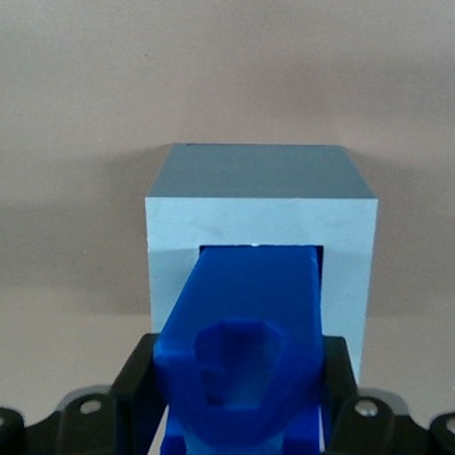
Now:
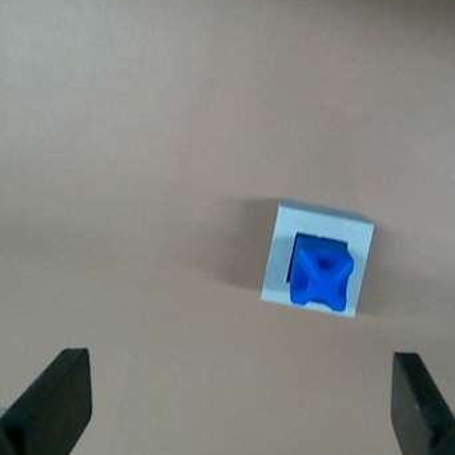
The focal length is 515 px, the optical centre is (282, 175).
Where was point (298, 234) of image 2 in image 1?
[205, 247]
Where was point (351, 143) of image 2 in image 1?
[302, 2]
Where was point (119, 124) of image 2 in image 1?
out of view
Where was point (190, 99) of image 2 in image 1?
out of view
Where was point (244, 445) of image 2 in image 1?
out of view
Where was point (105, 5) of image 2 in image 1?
out of view
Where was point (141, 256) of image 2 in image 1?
out of view
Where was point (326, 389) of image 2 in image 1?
hidden
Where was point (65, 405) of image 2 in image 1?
on the gripper
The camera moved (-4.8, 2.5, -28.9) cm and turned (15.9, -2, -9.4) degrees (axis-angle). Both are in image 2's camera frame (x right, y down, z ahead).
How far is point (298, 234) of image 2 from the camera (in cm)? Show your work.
In image 1: (205, 247)
Lens distortion: small
Corrected for the turn = (205, 247) rotated by (-15.9, 2, 9.4) degrees = (194, 388)
Parallax in y = 388 - 234 = 154 px
Pixels from centre = 388 - 175 = 213 px
Depth = (focal length · move down - pixels from centre · move ahead) / parallax = (515 · 2.5 - 213 · (-28.9)) / 154 = (1287.5 - (-6155.7)) / 154 = 7443.2 / 154 = 48.3 cm
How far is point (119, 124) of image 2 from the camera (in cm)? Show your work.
In image 1: out of view, so can't triangulate
Depth by eye ≈ 55.2 cm
